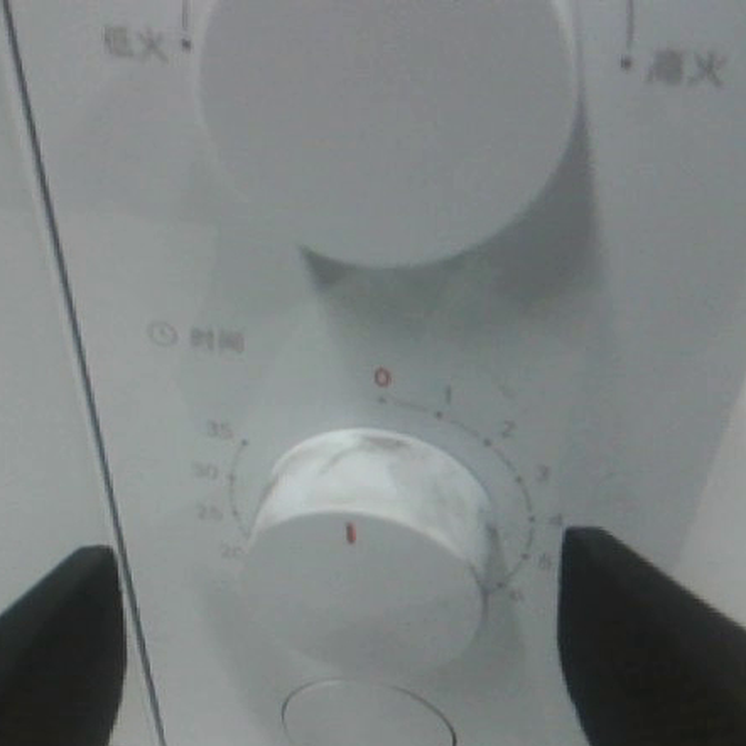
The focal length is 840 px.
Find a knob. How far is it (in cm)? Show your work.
Location: (372, 539)
Edge pixels: (253, 523), (485, 577)
Size in pixels = √((485 − 253)² + (577 − 523)²) = 238 px
Actual size ≈ 3.3 cm
Distance from the camera = focal length × actual size / size in pixels = 840 × 3.3 / 238 = 11.6 cm
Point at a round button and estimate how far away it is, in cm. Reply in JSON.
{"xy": [372, 735], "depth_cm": 16.6}
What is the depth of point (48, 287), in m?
0.118
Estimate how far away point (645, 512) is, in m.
0.122
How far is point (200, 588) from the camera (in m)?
0.150
